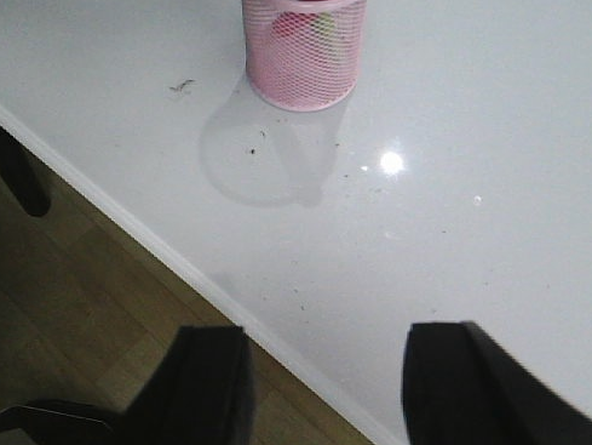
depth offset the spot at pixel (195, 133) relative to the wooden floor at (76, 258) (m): -0.780
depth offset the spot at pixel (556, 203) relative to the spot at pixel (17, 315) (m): -0.747
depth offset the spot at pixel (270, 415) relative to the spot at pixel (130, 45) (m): 0.601
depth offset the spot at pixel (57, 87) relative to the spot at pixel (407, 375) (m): 0.309
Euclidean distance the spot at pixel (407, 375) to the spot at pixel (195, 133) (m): 0.320
